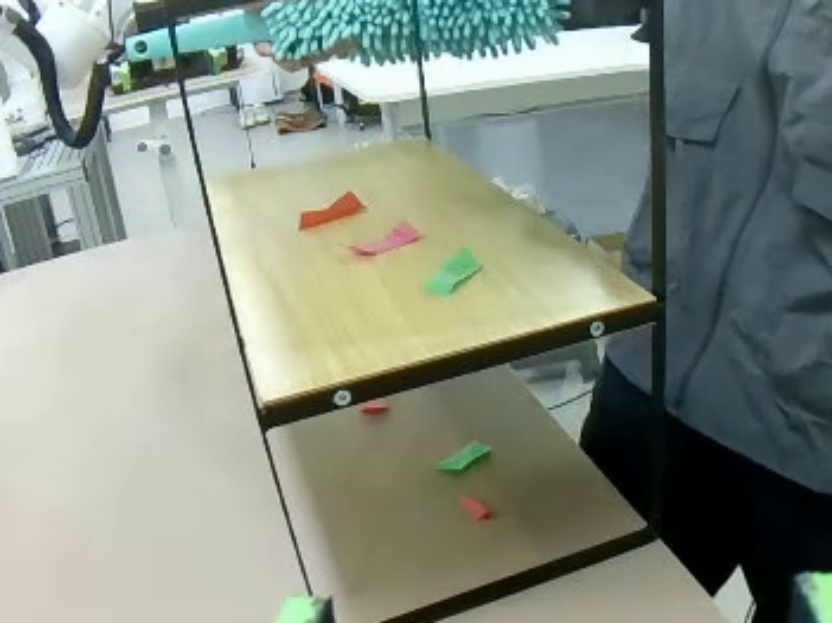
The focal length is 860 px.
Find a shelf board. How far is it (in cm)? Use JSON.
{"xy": [330, 318], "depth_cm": 43.6}
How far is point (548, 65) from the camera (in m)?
1.977
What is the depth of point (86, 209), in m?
2.152
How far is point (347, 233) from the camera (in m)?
0.542
